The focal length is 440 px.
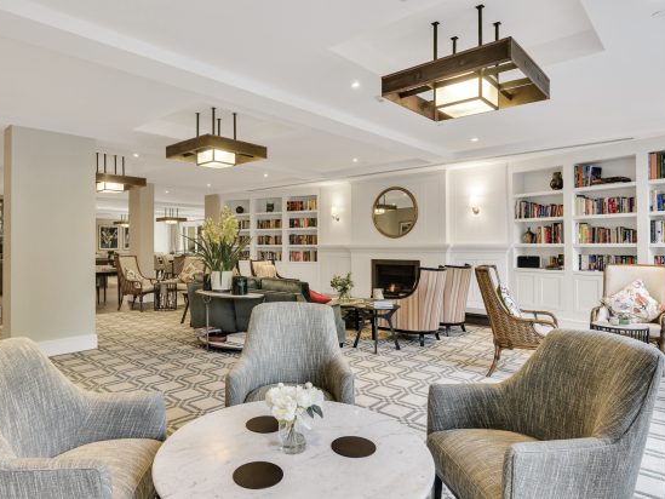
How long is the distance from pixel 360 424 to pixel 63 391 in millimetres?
1279

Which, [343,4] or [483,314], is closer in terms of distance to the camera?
[343,4]

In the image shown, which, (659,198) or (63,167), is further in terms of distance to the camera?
(659,198)

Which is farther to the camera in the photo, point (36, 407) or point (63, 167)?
point (63, 167)

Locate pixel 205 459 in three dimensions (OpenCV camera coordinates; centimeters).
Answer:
(-43, 71, 145)

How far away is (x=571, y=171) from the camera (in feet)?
22.4

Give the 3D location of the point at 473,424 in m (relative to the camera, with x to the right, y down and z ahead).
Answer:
(0.65, 0.82, 2.14)

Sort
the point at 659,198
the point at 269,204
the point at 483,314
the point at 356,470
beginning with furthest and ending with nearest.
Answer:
the point at 269,204, the point at 483,314, the point at 659,198, the point at 356,470

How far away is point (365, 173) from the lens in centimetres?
872

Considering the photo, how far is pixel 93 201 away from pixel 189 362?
2.45m

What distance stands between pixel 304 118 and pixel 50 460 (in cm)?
399

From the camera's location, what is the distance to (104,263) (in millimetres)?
12571

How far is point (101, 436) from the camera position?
183 cm

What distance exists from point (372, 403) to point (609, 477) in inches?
85.1

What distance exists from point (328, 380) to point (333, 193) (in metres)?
7.57

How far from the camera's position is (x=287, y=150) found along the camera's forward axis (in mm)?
6965

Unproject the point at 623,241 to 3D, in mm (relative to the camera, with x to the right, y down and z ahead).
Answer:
(3956, -109, 6459)

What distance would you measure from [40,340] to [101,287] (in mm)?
7424

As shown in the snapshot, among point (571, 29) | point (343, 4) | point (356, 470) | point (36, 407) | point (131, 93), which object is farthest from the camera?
point (131, 93)

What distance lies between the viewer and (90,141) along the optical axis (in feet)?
17.3

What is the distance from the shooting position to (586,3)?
9.30 feet

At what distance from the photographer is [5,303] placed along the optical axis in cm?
469

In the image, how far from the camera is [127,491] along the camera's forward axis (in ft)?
4.72
